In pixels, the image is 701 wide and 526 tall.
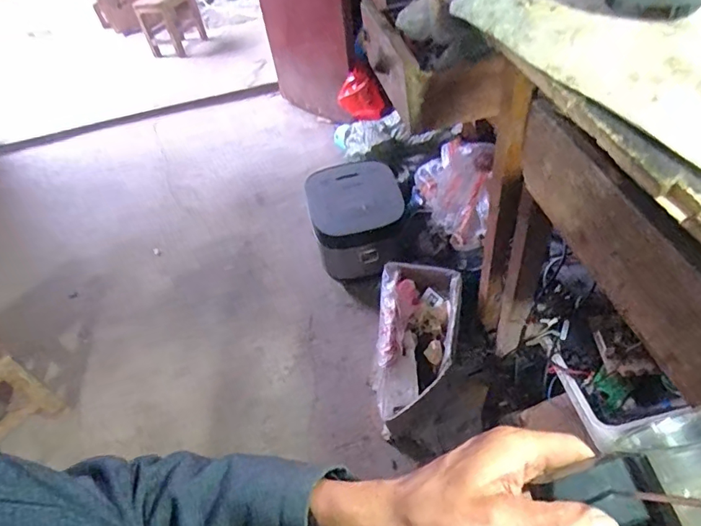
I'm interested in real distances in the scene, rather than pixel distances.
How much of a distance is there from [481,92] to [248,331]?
88.6 centimetres

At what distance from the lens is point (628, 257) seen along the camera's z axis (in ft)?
1.609

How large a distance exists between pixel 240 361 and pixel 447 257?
61.6 centimetres

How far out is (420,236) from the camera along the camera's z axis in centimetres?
135.6

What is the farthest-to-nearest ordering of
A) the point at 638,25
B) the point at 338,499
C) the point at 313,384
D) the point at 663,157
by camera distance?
the point at 313,384 > the point at 638,25 > the point at 663,157 > the point at 338,499

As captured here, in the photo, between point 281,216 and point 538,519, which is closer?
point 538,519

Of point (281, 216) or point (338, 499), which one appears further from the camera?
point (281, 216)

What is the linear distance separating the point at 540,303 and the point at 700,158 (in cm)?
63.4

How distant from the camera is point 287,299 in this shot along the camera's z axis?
54.62 inches

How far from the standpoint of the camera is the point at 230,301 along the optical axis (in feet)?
4.573

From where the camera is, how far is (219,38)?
2.608 meters

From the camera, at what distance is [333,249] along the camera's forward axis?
1305 millimetres

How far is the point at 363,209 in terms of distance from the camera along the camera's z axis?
4.213 ft

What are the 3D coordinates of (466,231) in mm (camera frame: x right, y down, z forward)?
(299, -82, 1217)

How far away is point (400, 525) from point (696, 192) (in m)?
0.334

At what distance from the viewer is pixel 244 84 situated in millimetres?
2150

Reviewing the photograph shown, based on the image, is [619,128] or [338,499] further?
[619,128]

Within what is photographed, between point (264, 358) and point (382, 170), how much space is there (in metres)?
0.594

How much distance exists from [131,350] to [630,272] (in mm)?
1309

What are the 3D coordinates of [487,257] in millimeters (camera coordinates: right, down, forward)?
(295, -13, 1015)

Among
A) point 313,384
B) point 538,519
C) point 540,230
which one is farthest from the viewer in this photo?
point 313,384

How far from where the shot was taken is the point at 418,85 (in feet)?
2.360

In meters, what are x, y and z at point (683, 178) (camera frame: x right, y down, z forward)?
(0.271, -0.069, 0.375)
